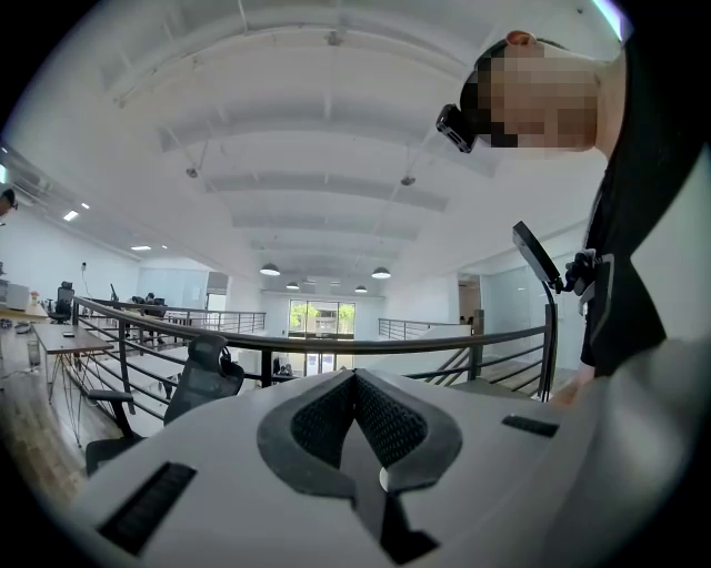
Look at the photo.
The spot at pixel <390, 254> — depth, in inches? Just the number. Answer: 248.5
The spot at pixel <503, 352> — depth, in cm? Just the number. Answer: 380.6
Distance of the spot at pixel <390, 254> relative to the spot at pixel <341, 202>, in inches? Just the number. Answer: 120.0
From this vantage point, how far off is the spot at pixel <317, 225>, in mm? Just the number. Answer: 4780
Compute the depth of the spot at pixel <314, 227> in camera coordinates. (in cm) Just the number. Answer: 477.1
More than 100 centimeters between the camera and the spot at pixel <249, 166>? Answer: Yep
